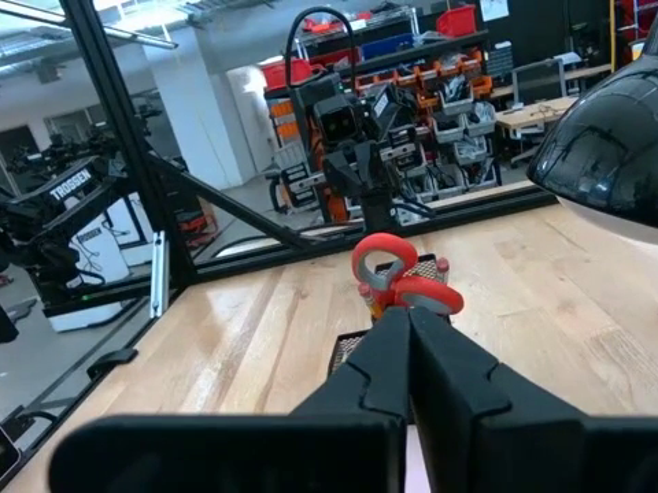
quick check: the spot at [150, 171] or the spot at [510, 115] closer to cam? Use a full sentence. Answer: In the comparison between the spot at [150, 171] and the spot at [510, 115], the closer to the camera is the spot at [150, 171].
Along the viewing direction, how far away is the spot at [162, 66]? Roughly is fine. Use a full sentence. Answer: The spot at [162, 66] is at a depth of 15 feet.
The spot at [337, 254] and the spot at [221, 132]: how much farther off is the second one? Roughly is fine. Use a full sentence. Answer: The distance from the camera to the spot at [221, 132] exceeds that to the spot at [337, 254] by 14 feet.
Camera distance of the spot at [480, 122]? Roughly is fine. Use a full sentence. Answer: In this image, the depth of the spot at [480, 122] is roughly 7 feet.
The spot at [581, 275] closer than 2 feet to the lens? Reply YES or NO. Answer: YES
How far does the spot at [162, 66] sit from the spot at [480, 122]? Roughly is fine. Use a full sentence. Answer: The segment joining the spot at [480, 122] and the spot at [162, 66] has a length of 13 feet.
